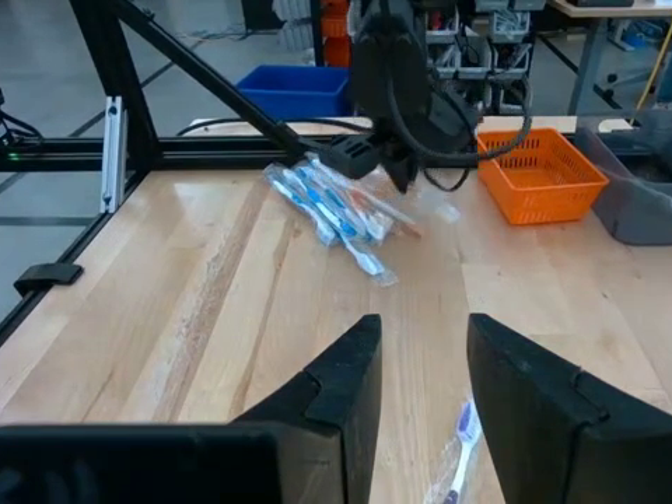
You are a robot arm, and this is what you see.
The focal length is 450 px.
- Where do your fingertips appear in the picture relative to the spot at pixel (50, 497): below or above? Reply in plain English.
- The fingertips appear above the spot at pixel (50, 497) in the picture.
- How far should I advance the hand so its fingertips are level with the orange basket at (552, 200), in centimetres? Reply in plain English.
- That'd be 39.2 centimetres.
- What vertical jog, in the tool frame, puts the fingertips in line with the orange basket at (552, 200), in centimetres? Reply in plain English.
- Move the gripper 6.5 centimetres down.
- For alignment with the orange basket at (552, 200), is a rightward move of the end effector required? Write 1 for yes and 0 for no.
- 1
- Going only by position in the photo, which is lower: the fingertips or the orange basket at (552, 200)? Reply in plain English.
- In the photo, the fingertips appear lower than the orange basket at (552, 200).
